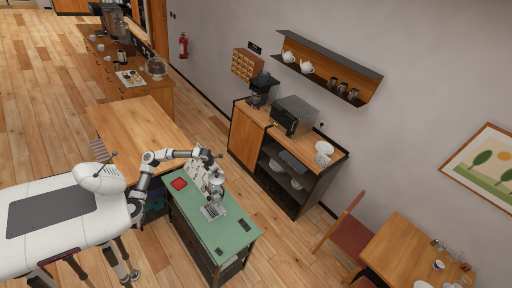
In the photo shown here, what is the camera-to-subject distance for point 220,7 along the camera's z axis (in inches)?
132.03

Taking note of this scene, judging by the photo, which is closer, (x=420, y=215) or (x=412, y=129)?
(x=412, y=129)

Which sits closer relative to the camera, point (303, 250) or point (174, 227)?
point (174, 227)

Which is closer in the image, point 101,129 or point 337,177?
point 101,129

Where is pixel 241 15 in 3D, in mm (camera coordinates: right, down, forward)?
(-197, -1745, 3084)

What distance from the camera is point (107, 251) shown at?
1.059m

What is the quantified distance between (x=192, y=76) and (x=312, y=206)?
346.8 cm

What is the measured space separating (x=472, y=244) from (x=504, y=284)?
35.2 cm

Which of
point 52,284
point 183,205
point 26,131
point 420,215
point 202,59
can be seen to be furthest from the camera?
point 202,59

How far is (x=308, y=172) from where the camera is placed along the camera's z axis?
265.9 cm

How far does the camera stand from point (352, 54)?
2155 mm

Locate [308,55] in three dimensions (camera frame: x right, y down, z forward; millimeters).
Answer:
(573, -966, 2479)

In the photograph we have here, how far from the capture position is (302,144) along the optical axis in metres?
2.536

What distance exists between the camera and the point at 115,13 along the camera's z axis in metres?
3.206

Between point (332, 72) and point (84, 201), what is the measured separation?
7.435 feet

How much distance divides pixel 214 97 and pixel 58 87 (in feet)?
8.771

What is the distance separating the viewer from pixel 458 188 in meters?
1.864

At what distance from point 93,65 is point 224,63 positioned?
2.471m

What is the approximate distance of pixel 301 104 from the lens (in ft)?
8.523

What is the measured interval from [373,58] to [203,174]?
1.834 metres

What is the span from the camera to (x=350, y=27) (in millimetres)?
2091

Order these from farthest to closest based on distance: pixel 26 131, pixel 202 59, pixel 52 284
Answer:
pixel 202 59 → pixel 26 131 → pixel 52 284

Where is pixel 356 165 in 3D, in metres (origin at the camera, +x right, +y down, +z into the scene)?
(1.107, 0.237, 2.502)
